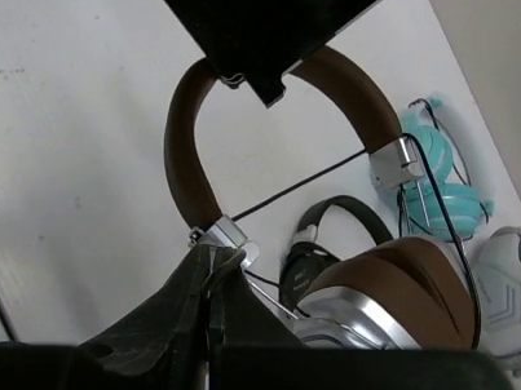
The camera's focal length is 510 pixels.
Of the two sideways gaps around the headphones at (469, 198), is the gap to the left border the larger one?

yes

Suppose a lens blur is added that grows stronger with distance from the camera. Which of the headphones or the dark brown headband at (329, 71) would be more blurred?

the headphones

A lid slides in horizontally and hides the dark brown headband only after hiding the headphones. From which side of the image does it enter: right or left?

right

Assuming grippers parked at each side edge of the image and the closer one picks things up, will the left gripper pick up the silver joint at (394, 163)?

no

Pulled directly away from the camera, would the headphones lead the way ahead of the dark brown headband?

yes

